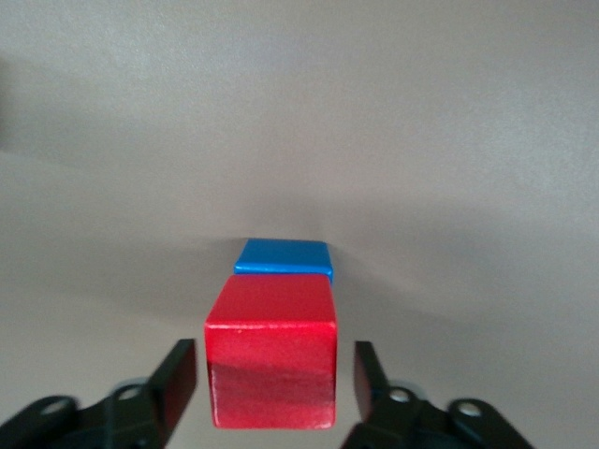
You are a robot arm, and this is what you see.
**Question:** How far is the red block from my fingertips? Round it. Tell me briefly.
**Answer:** Distance is 3 cm.

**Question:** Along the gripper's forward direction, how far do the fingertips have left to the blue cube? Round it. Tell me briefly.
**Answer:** Still 4 cm.

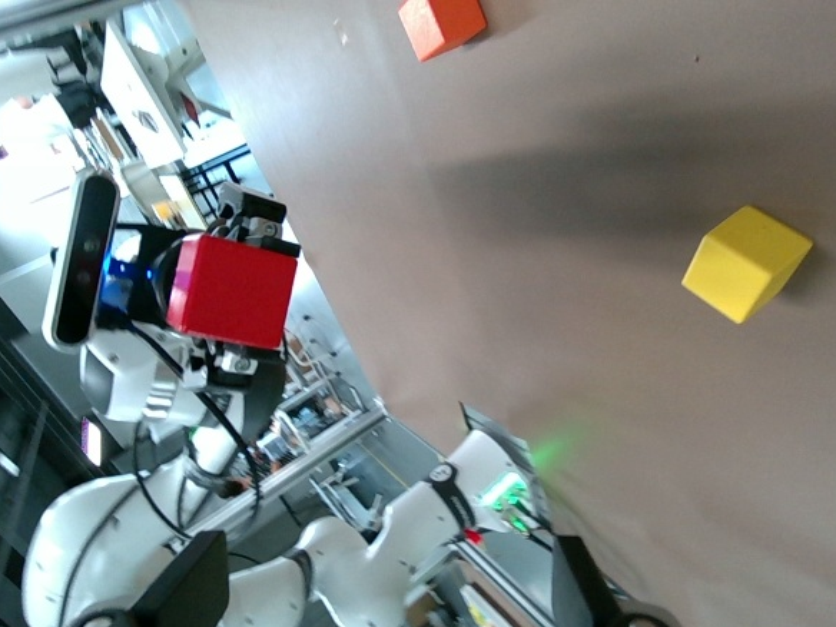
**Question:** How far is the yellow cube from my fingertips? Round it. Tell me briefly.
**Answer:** Distance is 30 cm.

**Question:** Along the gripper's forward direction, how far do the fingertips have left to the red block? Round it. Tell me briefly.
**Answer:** Still 15 cm.

